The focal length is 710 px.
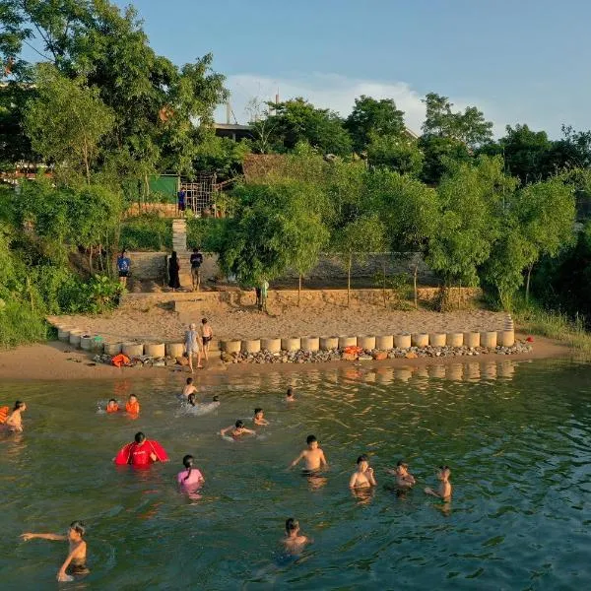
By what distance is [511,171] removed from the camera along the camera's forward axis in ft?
147

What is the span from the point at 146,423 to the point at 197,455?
267 centimetres

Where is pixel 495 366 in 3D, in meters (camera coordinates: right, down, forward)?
(6.88, 2.45, 24.33)

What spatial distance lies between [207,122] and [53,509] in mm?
24782

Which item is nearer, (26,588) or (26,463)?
(26,588)

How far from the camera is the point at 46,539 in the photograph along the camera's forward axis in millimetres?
11203

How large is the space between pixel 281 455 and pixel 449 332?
1315cm

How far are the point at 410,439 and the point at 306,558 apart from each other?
613 centimetres

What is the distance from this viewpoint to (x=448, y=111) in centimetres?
5325

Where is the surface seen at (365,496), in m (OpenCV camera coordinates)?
(1.31, 3.74, 13.16)

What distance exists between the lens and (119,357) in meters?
22.5

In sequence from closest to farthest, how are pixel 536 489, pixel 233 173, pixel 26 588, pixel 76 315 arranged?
pixel 26 588 < pixel 536 489 < pixel 76 315 < pixel 233 173

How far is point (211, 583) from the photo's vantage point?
399 inches

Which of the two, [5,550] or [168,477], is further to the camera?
[168,477]

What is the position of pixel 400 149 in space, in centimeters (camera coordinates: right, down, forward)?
(655, -913, 4425)

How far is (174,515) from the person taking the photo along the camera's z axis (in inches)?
485

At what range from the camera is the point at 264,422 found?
683 inches

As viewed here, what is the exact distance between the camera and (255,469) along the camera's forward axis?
1453cm

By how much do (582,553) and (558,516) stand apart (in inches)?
50.7

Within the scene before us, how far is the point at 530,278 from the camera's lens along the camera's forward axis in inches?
1293

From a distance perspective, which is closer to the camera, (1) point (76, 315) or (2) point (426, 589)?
(2) point (426, 589)

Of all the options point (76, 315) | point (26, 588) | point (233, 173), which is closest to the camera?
point (26, 588)

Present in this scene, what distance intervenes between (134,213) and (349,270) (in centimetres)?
1335
